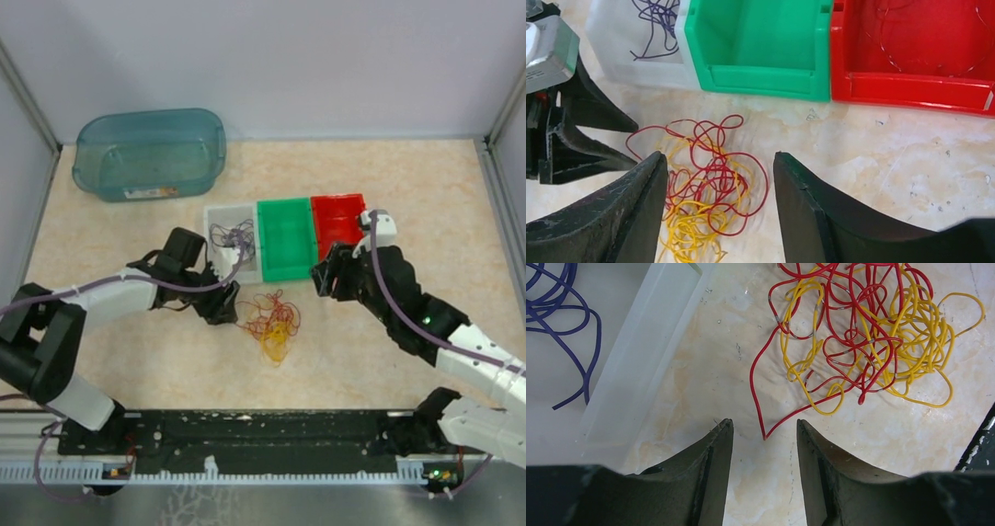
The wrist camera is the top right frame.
Prompt: By how much should the gripper move forward to bring its tips level with the red bin at (914,87)? No need to be exact.
Response: Still 4 inches.

Prompt: Robot, how far are your fingertips from the bins at (760,18)? No need to be exact.
Response: About 10 inches straight-line.

Prompt: Is the white bin at (622,34) inside 8 inches of the manipulator's finger tips?
Response: No

